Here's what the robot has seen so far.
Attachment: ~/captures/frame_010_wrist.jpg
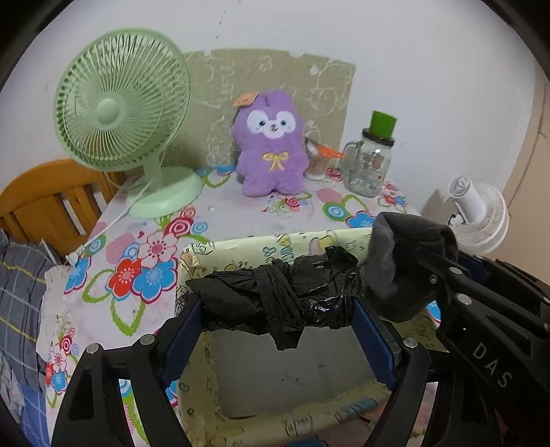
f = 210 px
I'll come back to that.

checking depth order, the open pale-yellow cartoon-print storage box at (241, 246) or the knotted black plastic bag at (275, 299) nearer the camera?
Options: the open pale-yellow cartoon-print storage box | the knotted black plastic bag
the knotted black plastic bag

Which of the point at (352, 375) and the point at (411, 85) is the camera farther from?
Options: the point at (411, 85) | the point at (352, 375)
the point at (411, 85)

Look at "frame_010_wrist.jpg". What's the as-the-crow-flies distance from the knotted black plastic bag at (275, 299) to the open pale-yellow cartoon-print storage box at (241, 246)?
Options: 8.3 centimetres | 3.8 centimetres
8.3 centimetres

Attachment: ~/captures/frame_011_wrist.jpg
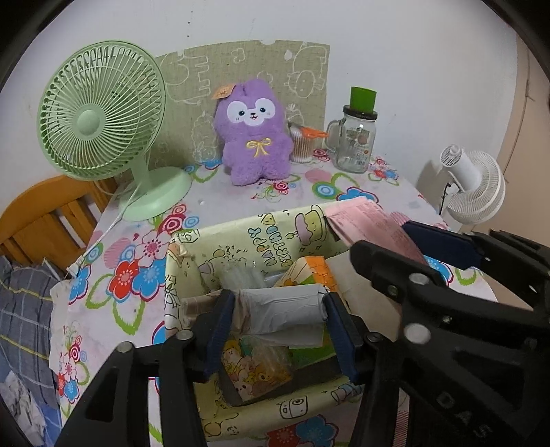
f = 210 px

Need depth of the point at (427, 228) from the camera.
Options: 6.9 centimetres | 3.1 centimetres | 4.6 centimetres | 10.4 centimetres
10.4 centimetres

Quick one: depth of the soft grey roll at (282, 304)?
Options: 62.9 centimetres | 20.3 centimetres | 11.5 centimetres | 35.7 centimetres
11.5 centimetres

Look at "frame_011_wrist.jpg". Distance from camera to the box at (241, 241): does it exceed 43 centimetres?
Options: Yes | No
No

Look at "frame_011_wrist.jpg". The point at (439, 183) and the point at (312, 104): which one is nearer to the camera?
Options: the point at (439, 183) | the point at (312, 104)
the point at (312, 104)

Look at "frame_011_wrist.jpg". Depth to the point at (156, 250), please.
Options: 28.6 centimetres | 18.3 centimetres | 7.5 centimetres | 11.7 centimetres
28.6 centimetres

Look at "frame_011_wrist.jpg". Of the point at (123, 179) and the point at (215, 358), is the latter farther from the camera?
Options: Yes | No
No

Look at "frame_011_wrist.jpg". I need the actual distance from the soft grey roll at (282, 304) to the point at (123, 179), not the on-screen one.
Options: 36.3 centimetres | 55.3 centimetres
55.3 centimetres

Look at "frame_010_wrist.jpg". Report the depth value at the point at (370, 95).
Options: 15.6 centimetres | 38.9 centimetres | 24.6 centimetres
38.9 centimetres

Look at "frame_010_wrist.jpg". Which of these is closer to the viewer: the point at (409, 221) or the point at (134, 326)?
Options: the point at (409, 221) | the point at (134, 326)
the point at (409, 221)

